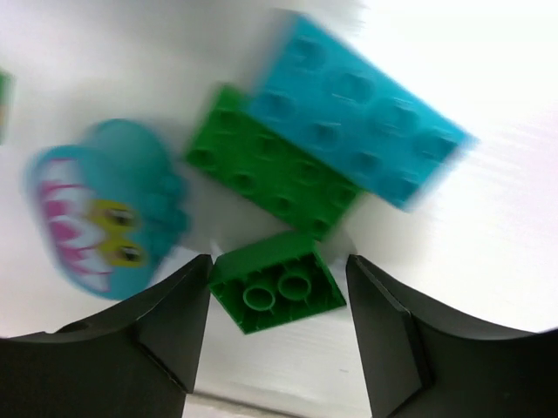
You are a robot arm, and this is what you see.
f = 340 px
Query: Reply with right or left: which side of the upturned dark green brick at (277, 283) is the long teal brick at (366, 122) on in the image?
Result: right
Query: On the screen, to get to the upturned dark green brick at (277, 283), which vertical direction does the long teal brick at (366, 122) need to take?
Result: down
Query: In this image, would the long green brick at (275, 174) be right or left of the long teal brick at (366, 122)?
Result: left
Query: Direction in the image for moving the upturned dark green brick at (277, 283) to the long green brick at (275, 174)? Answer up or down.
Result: up
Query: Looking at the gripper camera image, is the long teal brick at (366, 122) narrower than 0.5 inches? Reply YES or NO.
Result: NO
